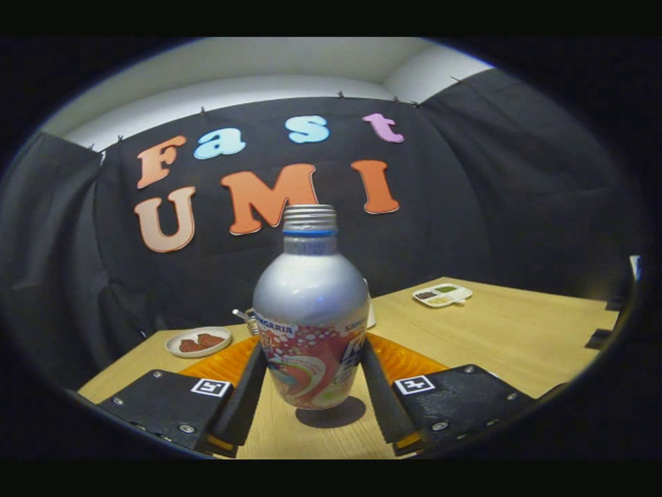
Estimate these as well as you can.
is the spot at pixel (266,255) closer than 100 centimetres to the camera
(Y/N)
Y
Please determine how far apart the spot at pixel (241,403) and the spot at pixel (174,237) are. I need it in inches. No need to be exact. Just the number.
31
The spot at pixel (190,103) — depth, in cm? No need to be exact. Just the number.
69
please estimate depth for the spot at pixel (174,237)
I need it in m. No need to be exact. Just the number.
0.65
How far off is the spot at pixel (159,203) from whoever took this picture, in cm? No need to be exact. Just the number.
63
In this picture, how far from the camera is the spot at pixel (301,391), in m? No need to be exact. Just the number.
0.11
